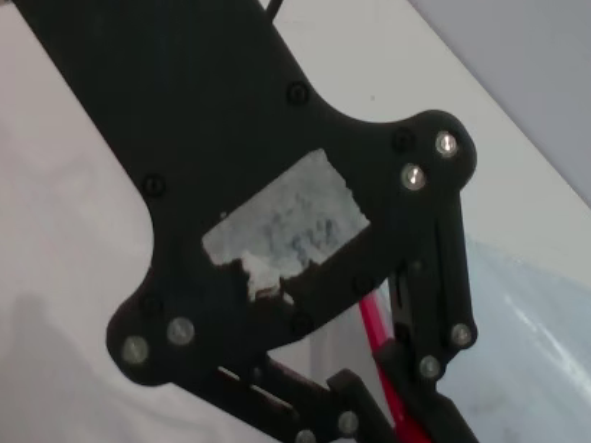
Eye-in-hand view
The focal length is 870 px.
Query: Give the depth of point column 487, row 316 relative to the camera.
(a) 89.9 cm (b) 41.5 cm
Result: b
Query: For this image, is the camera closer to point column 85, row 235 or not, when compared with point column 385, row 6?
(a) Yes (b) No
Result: a
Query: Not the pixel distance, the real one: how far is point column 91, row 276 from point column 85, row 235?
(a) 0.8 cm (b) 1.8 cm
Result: b
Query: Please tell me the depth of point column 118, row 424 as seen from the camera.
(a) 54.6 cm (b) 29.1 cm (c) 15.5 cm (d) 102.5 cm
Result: b
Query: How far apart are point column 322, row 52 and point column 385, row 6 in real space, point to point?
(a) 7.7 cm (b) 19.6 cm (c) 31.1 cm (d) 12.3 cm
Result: a
